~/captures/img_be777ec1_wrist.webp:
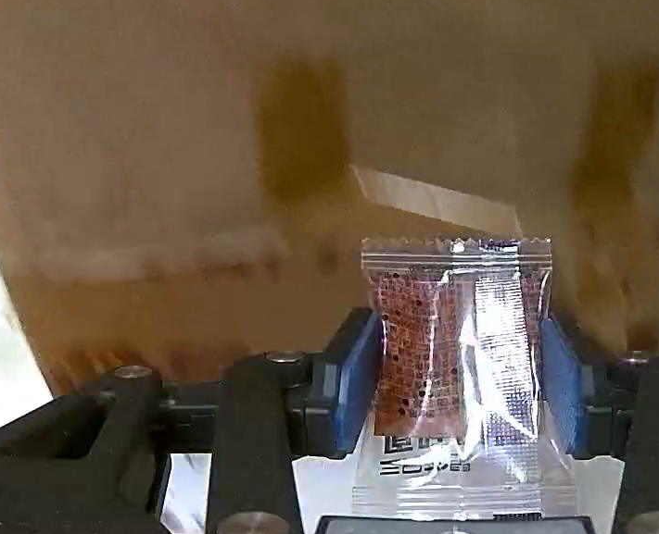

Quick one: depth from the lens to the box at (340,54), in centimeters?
18.9 cm

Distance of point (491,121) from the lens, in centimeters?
20.8 cm

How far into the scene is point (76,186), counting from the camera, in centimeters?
21.2 cm

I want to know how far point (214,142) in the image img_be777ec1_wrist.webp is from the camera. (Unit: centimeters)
20.5 cm

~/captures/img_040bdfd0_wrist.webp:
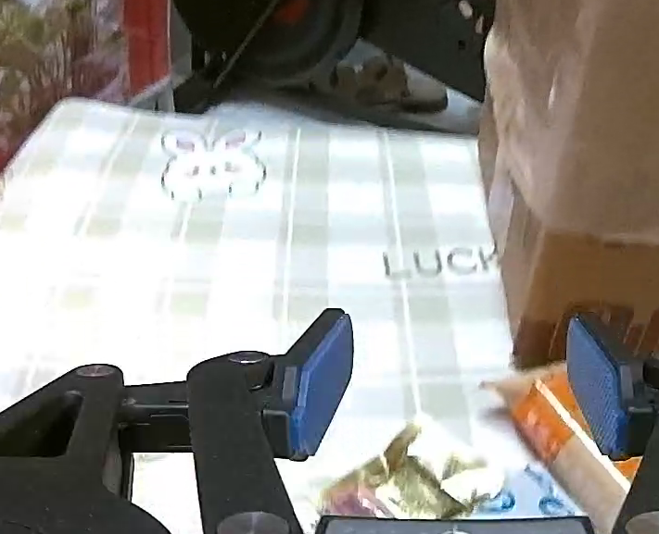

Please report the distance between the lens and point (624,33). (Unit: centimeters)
20.3 cm

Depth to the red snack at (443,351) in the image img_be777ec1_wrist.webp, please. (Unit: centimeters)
13.7 cm

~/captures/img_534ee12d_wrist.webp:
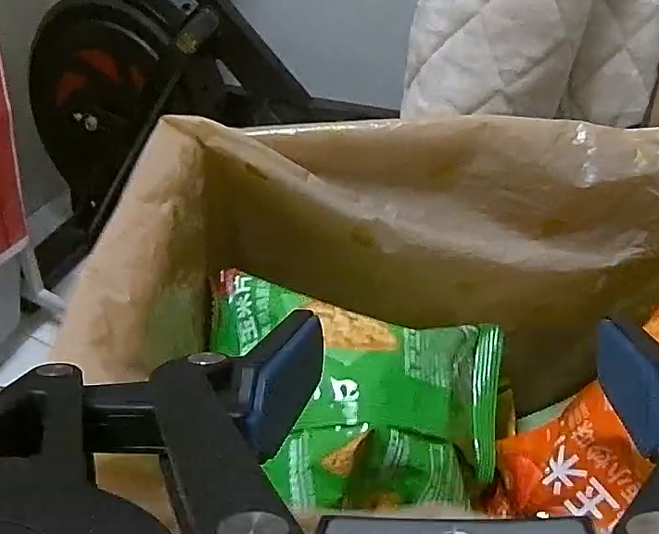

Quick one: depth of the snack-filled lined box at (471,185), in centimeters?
28.0 cm

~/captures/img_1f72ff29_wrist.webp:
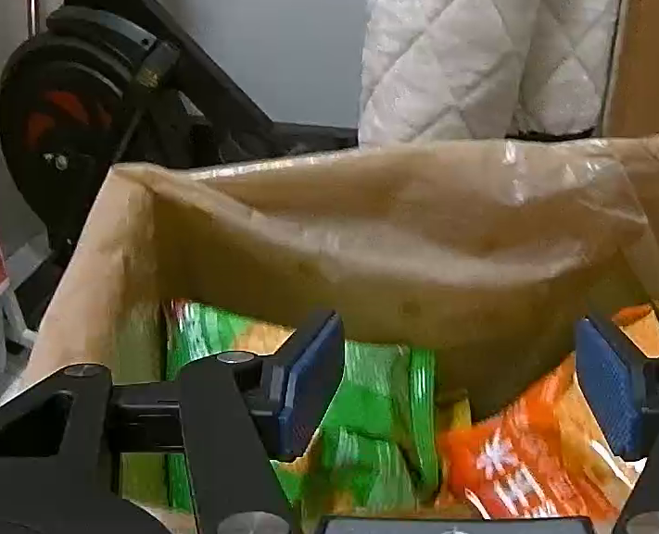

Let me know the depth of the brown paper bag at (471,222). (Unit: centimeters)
29.9 cm

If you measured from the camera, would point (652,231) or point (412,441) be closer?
Point (412,441)

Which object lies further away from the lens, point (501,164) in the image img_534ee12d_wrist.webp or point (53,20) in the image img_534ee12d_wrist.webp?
Point (53,20) in the image img_534ee12d_wrist.webp

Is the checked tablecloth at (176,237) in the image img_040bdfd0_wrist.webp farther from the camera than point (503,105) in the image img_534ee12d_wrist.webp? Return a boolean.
False

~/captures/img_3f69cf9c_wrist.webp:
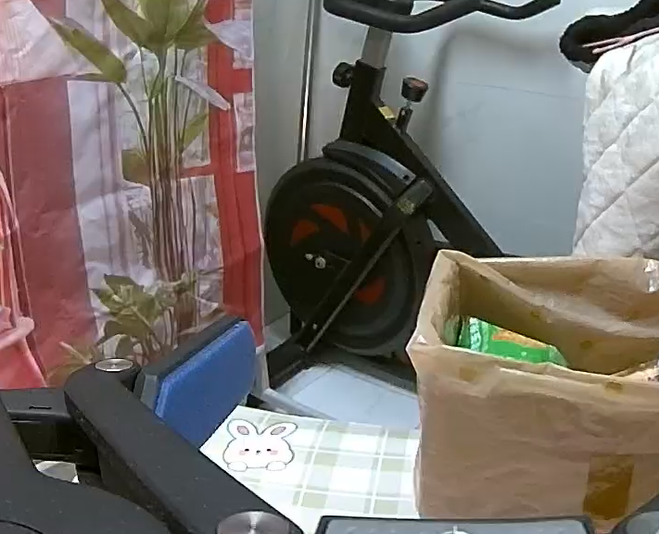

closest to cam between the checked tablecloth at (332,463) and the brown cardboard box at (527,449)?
The brown cardboard box

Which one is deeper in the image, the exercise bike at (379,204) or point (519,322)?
The exercise bike at (379,204)

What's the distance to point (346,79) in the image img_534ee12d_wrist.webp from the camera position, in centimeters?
125.6 cm

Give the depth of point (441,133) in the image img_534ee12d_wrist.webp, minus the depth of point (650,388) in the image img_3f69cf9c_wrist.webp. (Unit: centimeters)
-7.5 cm

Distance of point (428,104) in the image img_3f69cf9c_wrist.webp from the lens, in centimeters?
160.7 cm

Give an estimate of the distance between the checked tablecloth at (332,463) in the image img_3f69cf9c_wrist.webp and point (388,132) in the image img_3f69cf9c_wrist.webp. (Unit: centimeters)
85.9 cm

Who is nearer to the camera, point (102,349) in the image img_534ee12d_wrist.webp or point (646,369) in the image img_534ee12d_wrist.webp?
Point (646,369) in the image img_534ee12d_wrist.webp

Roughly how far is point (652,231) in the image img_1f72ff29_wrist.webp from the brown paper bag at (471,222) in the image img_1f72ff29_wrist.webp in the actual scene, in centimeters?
9.4 cm

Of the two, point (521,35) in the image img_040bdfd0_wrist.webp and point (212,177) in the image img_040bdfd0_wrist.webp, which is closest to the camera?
Point (521,35) in the image img_040bdfd0_wrist.webp

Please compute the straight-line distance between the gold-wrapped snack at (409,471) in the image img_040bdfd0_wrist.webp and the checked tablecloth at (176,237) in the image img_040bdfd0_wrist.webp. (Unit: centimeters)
20.1 cm

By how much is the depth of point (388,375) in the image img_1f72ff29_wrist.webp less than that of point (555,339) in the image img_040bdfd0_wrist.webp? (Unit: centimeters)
4.6 cm

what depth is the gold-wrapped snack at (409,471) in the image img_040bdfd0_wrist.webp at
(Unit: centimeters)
29.4 cm

